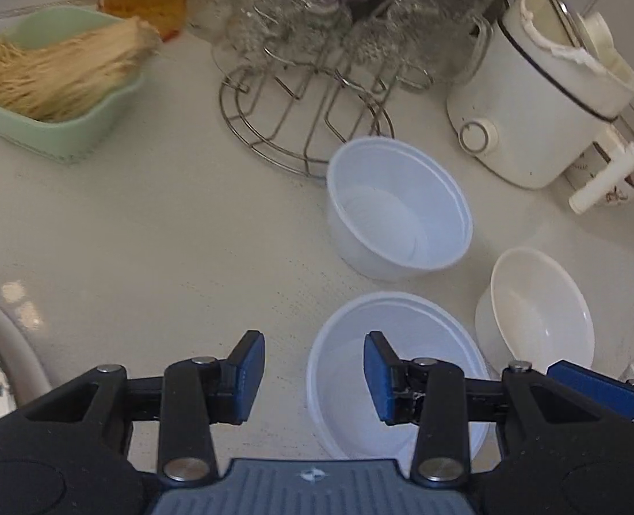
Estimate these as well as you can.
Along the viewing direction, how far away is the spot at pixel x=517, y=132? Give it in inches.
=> Somewhere near 15.4 in.
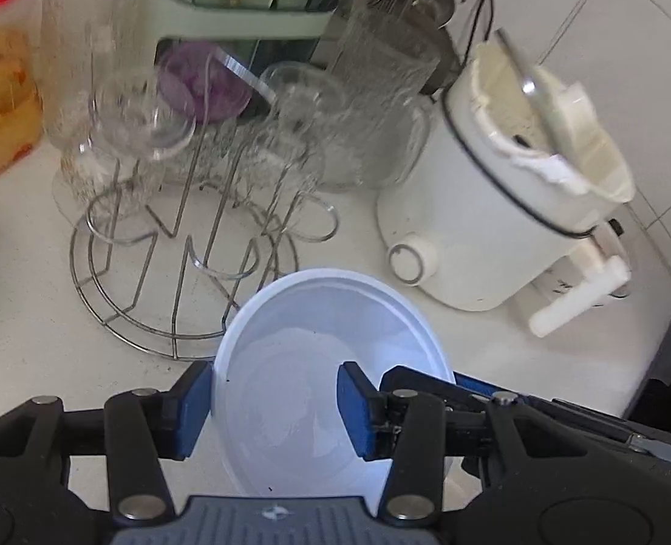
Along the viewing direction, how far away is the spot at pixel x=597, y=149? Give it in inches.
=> Somewhere near 14.1 in.
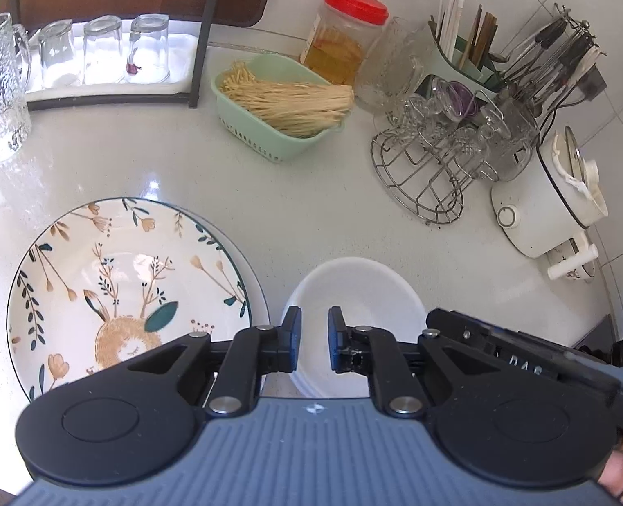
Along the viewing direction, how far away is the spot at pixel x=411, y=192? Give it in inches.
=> Somewhere near 15.6 in.
